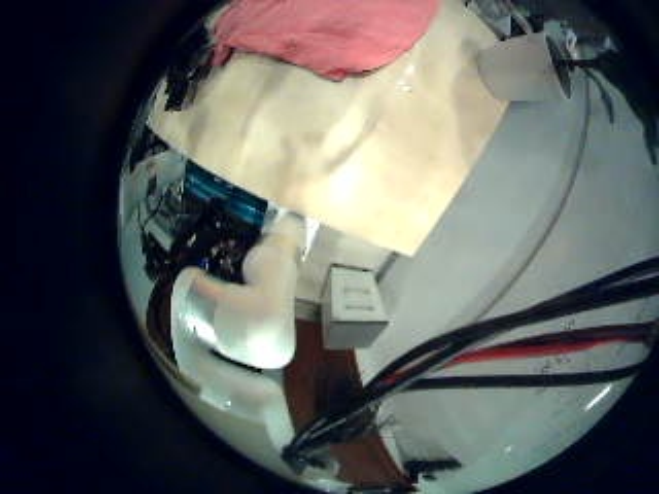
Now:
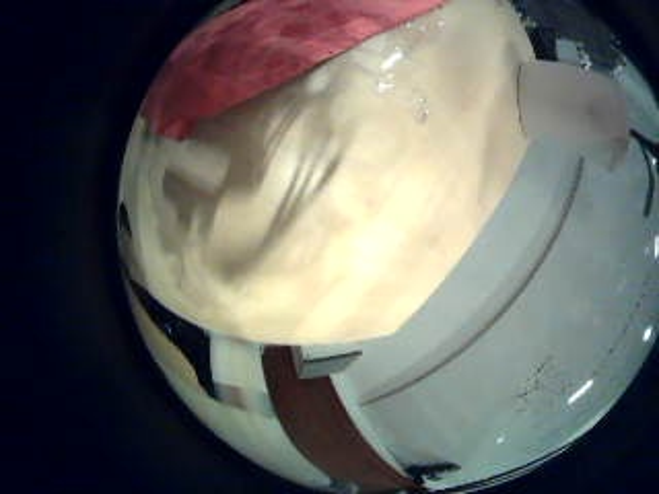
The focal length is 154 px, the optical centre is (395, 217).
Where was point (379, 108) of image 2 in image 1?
[394, 87]
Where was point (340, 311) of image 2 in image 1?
[376, 196]
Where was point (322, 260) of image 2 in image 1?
[371, 149]
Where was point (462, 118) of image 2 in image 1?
[435, 88]
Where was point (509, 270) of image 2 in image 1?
[527, 231]
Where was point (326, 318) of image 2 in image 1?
[366, 199]
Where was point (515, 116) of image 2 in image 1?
[481, 83]
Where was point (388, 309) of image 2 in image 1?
[407, 212]
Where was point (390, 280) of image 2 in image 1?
[407, 178]
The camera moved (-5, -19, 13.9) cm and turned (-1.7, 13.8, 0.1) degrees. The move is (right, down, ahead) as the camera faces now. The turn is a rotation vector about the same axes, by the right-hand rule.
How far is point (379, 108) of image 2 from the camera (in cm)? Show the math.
In image 1: (394, 87)
Lens distortion: too large to triangulate
Depth: about 10.1 cm
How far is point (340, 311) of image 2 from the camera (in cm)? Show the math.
In image 1: (376, 196)
Lens distortion: too large to triangulate
Depth: about 18.7 cm
